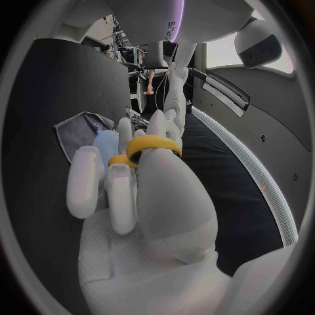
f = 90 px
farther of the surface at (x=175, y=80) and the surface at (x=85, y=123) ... the surface at (x=175, y=80)
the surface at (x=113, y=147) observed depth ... 0.226 m
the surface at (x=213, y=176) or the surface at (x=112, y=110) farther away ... the surface at (x=213, y=176)
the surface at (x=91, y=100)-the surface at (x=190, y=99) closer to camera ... the surface at (x=91, y=100)
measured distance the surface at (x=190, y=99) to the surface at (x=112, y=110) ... 2.948 m
